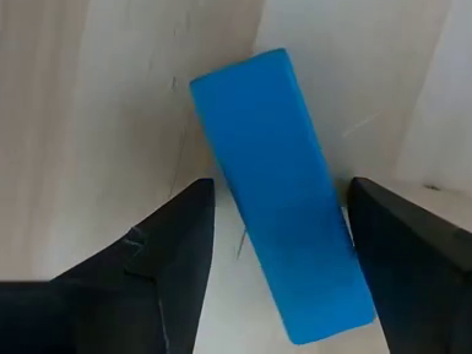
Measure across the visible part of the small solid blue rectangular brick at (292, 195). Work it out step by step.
Physical span ≈ 2.3 cm
Edge pixels: (241, 214), (331, 182)
Span in pixels = sqrt((331 - 241)^2 + (214 - 182)^2) = 96 px
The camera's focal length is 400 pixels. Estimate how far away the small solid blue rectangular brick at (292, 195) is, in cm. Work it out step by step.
Distance from the camera = focal length * physical span / span in pixels = 400 * 2.3 / 96 = 9.6 cm
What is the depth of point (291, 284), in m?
0.10
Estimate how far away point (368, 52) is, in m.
0.11
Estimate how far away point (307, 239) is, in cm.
9.9
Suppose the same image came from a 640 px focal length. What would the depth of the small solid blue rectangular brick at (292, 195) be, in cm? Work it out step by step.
Distance from the camera = focal length * physical span / span in pixels = 640 * 2.3 / 96 = 15.3 cm
